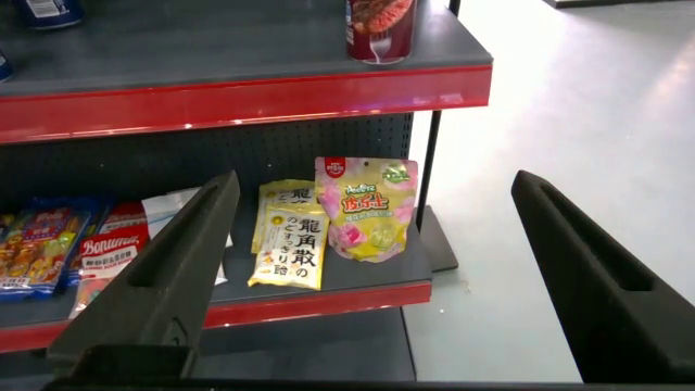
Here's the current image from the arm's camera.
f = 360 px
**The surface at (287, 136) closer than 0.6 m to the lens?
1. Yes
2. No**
2

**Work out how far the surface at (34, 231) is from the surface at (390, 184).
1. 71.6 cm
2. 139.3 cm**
1

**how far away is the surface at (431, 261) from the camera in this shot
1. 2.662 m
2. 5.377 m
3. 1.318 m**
3

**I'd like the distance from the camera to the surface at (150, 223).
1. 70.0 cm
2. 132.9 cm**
1

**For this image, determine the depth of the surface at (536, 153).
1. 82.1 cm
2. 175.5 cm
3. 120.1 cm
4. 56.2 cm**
2

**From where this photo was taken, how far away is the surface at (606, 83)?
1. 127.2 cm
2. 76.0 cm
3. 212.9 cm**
3

